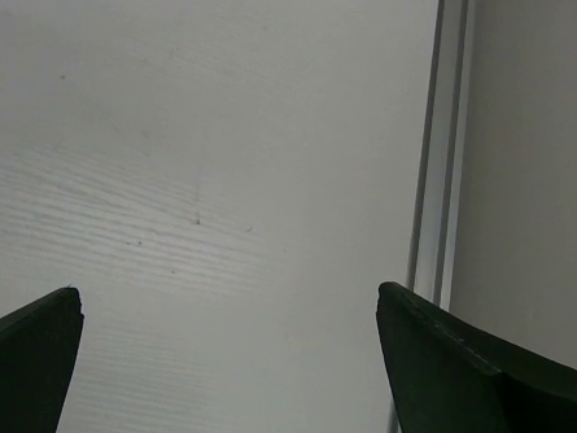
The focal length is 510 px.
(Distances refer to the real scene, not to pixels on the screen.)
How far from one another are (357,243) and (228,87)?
0.150 m

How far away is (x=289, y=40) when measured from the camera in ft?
1.303

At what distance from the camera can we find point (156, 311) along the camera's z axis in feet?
1.025

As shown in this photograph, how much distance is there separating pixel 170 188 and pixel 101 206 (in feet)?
0.151

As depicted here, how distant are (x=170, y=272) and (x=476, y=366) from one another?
0.843 feet

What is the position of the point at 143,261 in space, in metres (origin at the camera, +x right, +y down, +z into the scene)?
(-0.091, 0.028, 0.314)

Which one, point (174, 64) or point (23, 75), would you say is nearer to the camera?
point (23, 75)

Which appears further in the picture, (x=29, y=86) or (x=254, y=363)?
(x=254, y=363)

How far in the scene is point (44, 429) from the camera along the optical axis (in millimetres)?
116

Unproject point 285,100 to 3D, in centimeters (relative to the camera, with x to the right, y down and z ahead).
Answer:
(-0.3, -8.6, 38.6)

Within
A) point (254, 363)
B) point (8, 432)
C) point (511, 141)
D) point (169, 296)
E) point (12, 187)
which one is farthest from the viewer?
point (511, 141)

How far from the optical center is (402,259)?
0.415 metres

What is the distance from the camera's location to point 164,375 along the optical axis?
30.8 centimetres

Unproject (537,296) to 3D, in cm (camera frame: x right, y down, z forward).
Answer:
(19.2, 6.2, 41.0)

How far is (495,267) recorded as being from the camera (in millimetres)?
449

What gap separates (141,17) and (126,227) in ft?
0.473

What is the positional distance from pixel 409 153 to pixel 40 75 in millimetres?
288

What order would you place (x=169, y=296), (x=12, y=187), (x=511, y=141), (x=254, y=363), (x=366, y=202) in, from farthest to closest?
(x=511, y=141)
(x=366, y=202)
(x=254, y=363)
(x=169, y=296)
(x=12, y=187)

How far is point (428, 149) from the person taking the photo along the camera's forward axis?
0.463 m

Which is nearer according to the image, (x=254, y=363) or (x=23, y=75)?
(x=23, y=75)

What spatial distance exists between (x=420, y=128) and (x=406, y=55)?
0.066 metres

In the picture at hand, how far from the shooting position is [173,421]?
12.06 inches

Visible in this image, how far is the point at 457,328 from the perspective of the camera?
10.6 cm
